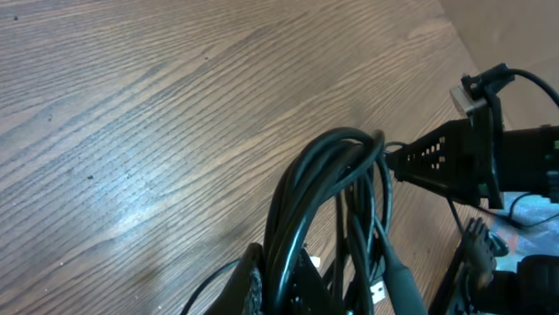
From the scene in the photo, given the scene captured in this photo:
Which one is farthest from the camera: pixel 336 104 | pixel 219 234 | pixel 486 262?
pixel 486 262

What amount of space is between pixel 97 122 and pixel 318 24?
361mm

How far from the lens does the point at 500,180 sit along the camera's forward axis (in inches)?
9.91

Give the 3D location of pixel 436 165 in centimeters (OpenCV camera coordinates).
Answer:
(15.8, 0.8, 28.7)

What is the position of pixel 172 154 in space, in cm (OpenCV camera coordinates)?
(-11.1, -0.3, 29.7)

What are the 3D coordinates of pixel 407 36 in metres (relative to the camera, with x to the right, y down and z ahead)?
(0.274, -0.258, 0.610)

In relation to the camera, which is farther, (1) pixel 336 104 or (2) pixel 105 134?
(1) pixel 336 104

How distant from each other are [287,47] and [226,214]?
0.26 metres

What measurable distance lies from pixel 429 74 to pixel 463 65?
0.614 ft

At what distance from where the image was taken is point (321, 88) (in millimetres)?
434

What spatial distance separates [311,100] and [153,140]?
0.739 ft

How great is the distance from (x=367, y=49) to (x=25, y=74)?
19.08 inches

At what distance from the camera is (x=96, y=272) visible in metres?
0.24

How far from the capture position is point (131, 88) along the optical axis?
292mm

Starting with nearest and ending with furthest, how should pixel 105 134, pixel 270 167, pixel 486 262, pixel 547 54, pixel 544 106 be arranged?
1. pixel 105 134
2. pixel 270 167
3. pixel 486 262
4. pixel 547 54
5. pixel 544 106

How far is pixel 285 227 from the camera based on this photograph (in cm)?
8.7

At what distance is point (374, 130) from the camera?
0.47 meters

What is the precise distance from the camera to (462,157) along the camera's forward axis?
10.25 inches

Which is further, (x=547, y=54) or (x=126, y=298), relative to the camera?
(x=547, y=54)

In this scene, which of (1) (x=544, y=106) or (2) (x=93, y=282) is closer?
(2) (x=93, y=282)

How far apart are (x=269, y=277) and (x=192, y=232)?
228 mm

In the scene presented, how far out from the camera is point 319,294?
6.3cm

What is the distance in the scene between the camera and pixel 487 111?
0.25m
